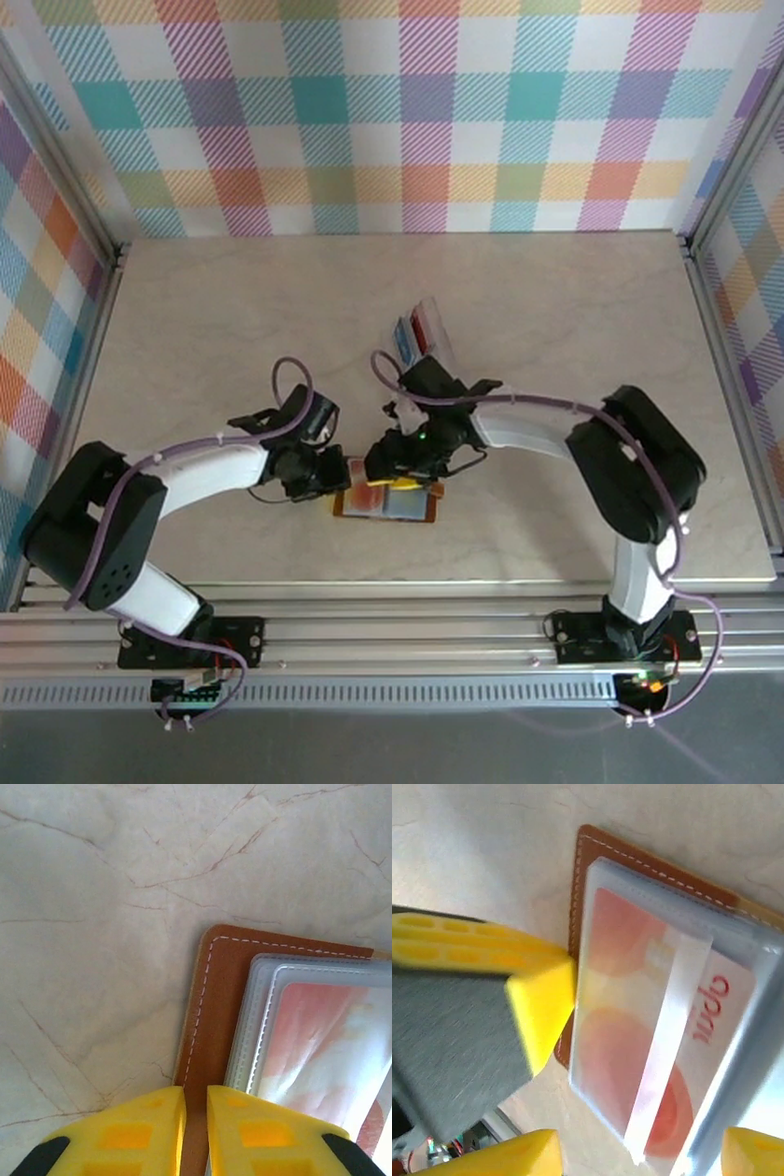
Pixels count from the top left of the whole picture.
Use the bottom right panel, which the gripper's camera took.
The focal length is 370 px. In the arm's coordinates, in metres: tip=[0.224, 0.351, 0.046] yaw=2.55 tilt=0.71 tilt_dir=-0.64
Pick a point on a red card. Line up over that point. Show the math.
Red card: at (638, 1045)
Where the gripper would land: (683, 1108)
Error right in the picture: about -0.017 m
Error up in the picture: about 0.015 m
Picture right, in the arm's axes = (cos(yaw), sin(yaw)) = (cos(2.55), sin(2.55)) = (-0.830, 0.558)
Picture up, in the arm's axes = (-sin(yaw), cos(yaw)) = (-0.558, -0.830)
Move = error right * picture right + error up * picture up = -0.017 * (-0.830, 0.558) + 0.015 * (-0.558, -0.830) = (0.006, -0.022) m
Target = tip + move = (0.224, 0.351) + (0.006, -0.022) = (0.230, 0.329) m
Length of the move = sqrt(0.006^2 + (-0.022)^2) = 0.023 m
Lined up before moving (within 0.02 m)? 0.023 >= 0.02, so no
